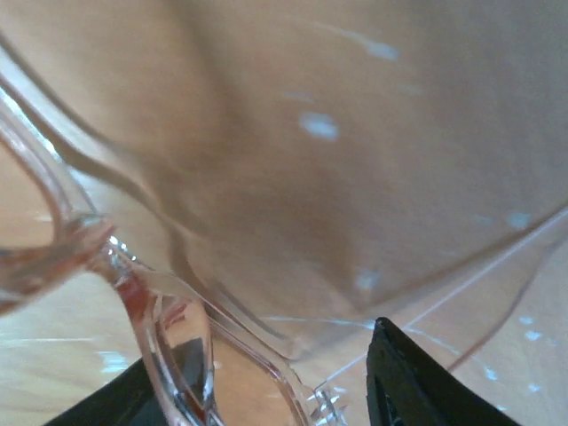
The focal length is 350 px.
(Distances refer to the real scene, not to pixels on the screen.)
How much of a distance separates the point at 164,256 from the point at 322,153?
4.4 centimetres

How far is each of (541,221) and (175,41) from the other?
109 mm

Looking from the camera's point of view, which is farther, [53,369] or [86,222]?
[53,369]

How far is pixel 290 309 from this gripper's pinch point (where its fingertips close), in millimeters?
6

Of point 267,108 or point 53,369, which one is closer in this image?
point 267,108

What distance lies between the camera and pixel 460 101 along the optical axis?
76 mm

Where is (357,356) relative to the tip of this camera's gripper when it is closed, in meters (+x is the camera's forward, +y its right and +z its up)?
(0.023, 0.024, -0.017)

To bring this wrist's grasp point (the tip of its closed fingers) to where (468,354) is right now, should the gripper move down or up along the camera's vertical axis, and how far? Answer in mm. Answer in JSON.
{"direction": "down", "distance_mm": 23}

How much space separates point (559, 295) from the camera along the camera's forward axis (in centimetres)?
12.5

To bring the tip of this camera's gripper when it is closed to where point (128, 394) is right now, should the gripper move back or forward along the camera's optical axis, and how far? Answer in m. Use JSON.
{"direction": "back", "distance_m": 0.039}

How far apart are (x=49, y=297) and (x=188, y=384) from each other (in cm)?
3.9

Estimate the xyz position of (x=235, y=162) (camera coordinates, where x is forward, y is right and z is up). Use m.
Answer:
(0.073, -0.010, 0.010)

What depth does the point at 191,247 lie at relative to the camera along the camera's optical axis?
0.269ft

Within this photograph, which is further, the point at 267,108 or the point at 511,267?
the point at 511,267

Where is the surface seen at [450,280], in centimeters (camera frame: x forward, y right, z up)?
(10.8, 5.2, -2.2)

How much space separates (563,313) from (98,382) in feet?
0.54

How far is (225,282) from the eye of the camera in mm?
90

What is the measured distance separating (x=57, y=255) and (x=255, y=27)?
62 mm

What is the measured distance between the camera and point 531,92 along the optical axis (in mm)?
78

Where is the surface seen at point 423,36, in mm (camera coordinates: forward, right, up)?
(67, 27, 34)

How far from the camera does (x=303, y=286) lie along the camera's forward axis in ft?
0.32

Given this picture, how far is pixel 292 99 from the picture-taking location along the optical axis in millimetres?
69

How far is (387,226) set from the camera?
0.09m

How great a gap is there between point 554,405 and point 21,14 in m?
0.26

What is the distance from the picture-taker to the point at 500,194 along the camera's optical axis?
0.305 feet
